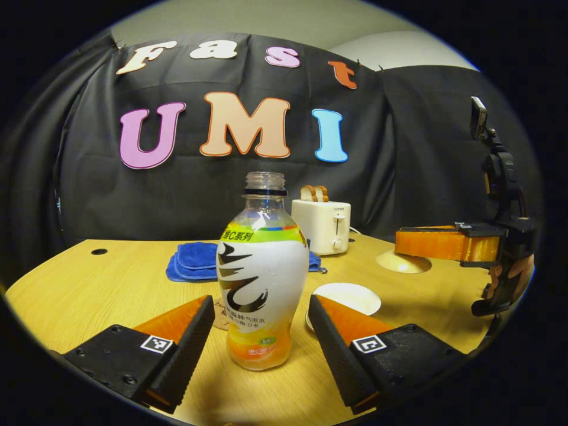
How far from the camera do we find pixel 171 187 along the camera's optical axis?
0.574 m

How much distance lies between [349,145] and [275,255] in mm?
929

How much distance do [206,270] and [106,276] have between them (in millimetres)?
228

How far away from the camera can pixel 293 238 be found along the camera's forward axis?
4.21 inches

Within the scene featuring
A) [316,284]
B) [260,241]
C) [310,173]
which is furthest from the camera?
[310,173]

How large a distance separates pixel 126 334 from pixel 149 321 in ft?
0.091

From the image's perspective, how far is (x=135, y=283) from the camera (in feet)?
0.811

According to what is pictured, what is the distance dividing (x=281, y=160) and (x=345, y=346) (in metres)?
0.734

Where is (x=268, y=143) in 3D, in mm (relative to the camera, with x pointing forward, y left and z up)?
(694, 55, 309)

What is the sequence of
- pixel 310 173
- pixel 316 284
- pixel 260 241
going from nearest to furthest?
pixel 260 241, pixel 316 284, pixel 310 173

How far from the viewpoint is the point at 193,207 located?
2.018 feet

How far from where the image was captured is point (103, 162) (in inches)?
16.90

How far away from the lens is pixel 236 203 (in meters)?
0.676

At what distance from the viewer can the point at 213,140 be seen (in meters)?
0.597

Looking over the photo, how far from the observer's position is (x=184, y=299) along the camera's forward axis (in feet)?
0.786

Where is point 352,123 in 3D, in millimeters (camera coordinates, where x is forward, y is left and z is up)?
(865, -381, 535)

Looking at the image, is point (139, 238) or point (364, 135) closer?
point (139, 238)

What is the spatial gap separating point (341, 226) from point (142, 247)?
593 mm

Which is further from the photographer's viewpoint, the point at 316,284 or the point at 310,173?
the point at 310,173

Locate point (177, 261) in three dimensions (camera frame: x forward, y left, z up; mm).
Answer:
(336, 219, -114)

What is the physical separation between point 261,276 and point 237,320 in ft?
0.165

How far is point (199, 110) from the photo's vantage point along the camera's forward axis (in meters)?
0.564

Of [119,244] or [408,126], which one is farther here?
[408,126]
